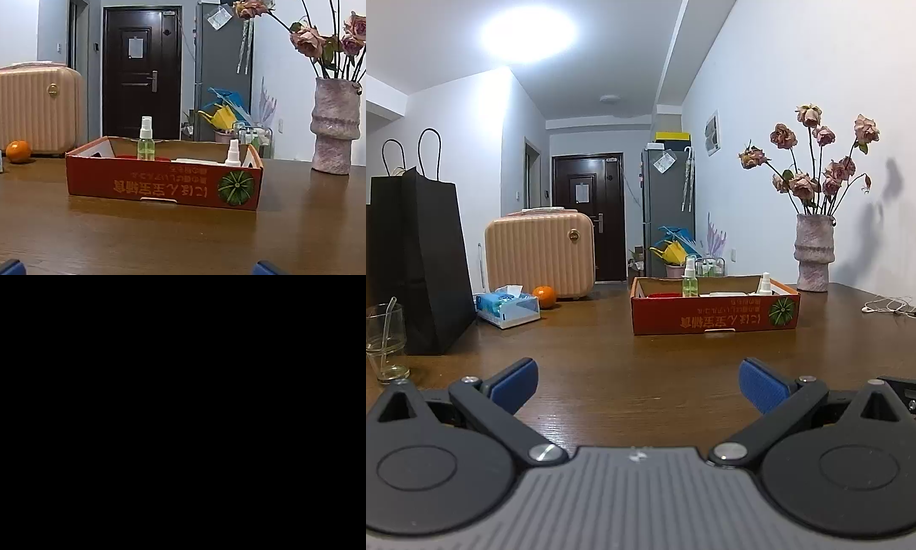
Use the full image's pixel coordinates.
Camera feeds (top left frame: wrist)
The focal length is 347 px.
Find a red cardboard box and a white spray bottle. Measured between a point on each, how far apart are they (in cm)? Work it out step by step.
Red cardboard box: at (163, 183), depth ≈ 54.3 cm
White spray bottle: at (233, 153), depth ≈ 58.1 cm
Gap in the image plane ≈ 13.4 cm
Depth gap = 58.1 − 54.3 = 3.8 cm
Straight-line distance = √(gap in the image plane² + depth gap²) = √(13.4² + 3.8²) = 13.9 cm
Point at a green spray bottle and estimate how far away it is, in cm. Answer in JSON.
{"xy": [145, 139], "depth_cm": 63.0}
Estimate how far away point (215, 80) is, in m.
3.172
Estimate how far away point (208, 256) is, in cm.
38.2
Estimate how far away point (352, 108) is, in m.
0.707
